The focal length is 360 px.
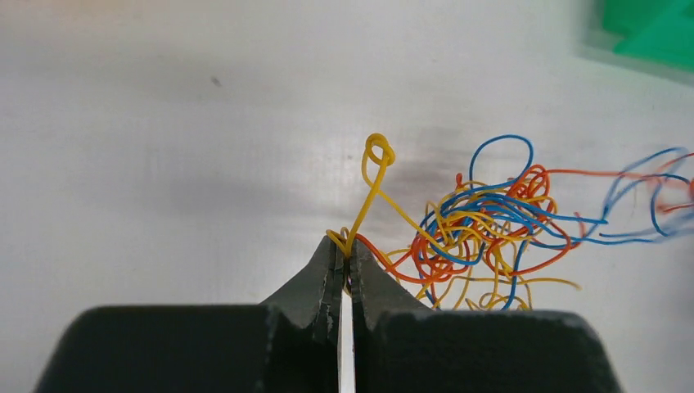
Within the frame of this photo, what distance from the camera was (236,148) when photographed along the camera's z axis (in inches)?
8.14

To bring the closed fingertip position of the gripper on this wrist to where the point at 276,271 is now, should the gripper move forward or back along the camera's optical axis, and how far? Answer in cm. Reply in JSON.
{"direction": "forward", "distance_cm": 7.4}

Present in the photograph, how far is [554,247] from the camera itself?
0.865 feet

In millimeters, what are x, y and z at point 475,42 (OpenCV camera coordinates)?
(80, -102, 229)

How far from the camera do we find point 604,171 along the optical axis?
0.267 metres

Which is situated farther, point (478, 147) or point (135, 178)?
point (478, 147)

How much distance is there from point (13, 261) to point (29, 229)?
0.020m

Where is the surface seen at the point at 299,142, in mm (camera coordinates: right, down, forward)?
(-32, -35, 214)

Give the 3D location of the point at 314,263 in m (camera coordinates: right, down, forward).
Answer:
(-0.011, 0.019, 0.108)

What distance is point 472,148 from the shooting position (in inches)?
9.43

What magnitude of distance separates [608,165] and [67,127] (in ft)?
1.166

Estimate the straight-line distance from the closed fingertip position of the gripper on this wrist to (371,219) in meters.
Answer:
0.083

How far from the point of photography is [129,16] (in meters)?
0.185

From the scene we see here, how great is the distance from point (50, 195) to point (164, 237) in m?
0.062

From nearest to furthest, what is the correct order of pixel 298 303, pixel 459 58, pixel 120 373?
1. pixel 120 373
2. pixel 298 303
3. pixel 459 58

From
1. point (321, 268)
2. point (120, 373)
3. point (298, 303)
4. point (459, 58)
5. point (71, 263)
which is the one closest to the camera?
point (120, 373)

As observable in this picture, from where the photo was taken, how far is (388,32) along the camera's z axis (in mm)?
216

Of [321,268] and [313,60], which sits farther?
[313,60]

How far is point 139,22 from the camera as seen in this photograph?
0.612 ft

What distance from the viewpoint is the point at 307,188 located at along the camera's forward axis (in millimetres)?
219

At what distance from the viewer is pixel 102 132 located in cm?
19.0

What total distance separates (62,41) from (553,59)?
296 millimetres

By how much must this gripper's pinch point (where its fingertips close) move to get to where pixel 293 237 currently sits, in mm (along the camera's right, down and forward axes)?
(-35, 4, 73)

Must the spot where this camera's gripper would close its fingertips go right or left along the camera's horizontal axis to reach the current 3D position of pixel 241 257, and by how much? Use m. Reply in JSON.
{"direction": "left", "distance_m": 0.066}

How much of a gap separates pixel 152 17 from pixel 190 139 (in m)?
0.066

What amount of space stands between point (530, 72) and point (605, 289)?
0.607ft

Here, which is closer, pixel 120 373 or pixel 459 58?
pixel 120 373
